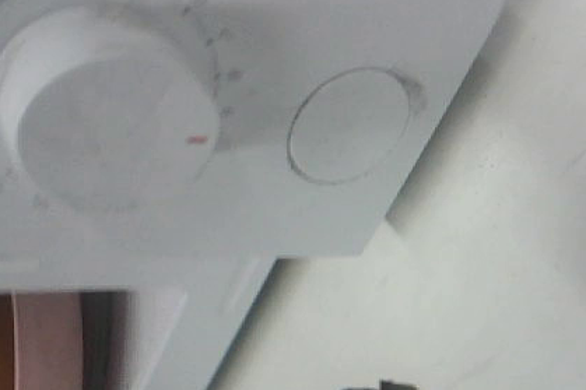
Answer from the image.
How wide does the hand have to open to take the round button? (in cm) Answer: About 3.6 cm.
